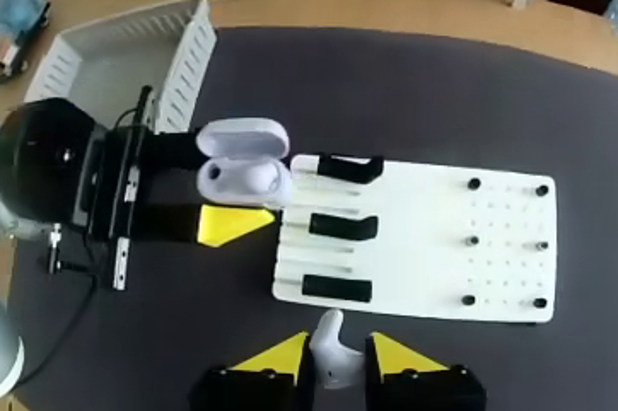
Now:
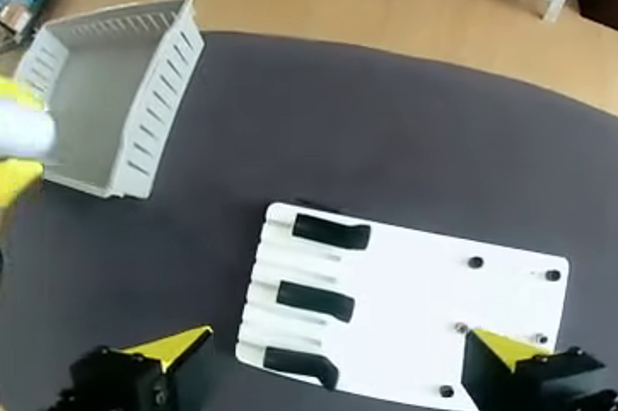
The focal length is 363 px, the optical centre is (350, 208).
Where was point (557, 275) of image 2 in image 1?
[546, 189]
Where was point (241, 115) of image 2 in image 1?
[259, 90]
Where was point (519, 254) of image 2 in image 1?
[510, 176]
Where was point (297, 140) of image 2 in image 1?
[311, 104]
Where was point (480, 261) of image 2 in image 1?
[478, 183]
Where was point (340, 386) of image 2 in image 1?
[373, 299]
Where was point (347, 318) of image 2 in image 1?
[373, 235]
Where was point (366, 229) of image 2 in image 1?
[379, 161]
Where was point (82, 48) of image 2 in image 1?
[96, 54]
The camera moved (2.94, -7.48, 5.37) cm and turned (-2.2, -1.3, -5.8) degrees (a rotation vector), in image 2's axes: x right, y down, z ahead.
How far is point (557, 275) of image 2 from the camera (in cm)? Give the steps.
Same point in image 1: (546, 189)
Lens distortion: too large to triangulate
Depth by eye ≈ 29.6 cm
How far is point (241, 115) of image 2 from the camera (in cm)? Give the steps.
Same point in image 1: (259, 90)
Lens distortion: too large to triangulate
Depth by eye ≈ 37.2 cm
